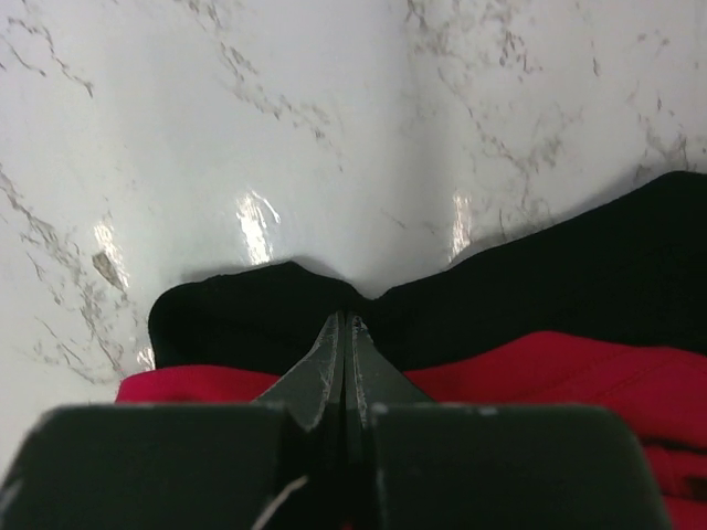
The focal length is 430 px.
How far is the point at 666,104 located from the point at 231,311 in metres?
0.148

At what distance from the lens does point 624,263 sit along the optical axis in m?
0.129

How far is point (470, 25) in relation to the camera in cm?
12.0

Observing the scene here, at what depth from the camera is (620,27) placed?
0.117 meters

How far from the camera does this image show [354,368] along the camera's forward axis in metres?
0.098

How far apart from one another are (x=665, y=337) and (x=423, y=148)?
0.096 meters

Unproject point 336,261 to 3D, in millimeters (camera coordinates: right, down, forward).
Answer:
(-5, -2, 147)

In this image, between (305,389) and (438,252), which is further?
(438,252)

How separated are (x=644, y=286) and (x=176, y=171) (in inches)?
6.01

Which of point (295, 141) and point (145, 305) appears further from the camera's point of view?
point (145, 305)

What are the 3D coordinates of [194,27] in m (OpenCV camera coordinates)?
(-0.047, -0.072, 0.128)

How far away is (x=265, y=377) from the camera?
15.1 cm

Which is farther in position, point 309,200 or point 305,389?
point 309,200

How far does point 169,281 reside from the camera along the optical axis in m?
0.157

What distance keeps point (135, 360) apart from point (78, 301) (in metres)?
0.031

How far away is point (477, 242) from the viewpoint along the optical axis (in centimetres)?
14.0

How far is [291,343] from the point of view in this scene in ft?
0.500

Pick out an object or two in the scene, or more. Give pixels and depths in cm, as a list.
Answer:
- black t-shirt (244,315): 15.1 cm
- crimson red t-shirt (530,358): 14.0 cm
